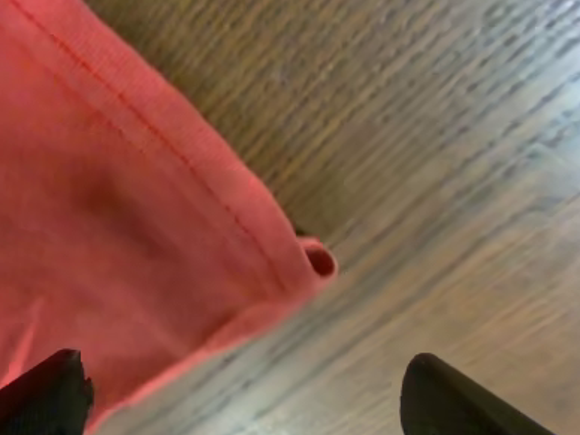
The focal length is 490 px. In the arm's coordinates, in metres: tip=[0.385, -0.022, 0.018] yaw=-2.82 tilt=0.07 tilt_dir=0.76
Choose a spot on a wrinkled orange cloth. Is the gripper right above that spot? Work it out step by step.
Wrinkled orange cloth: pixel (20, 213)
Going straight down, the gripper lands at: (249, 306)
Gap right in the image ≈ -0.053 m
Gap up in the image ≈ 0.021 m
Image right, in the arm's axes = (cos(yaw), sin(yaw)) = (cos(-2.82), sin(-2.82)) = (-0.949, -0.316)
Image up, in the arm's axes = (-sin(yaw), cos(yaw)) = (0.316, -0.949)
Move = gap right · image right + gap up · image up = -0.053 · (-0.949, -0.316) + 0.021 · (0.316, -0.949) = (0.057, -0.003) m
Target = tip + move = (0.385, -0.022) + (0.057, -0.003) = (0.442, -0.025) m
Length of the move = √(0.057² + (-0.003)²) = 0.057 m
Lined up (within 0.02 m)? 0.057 ≥ 0.02, so no
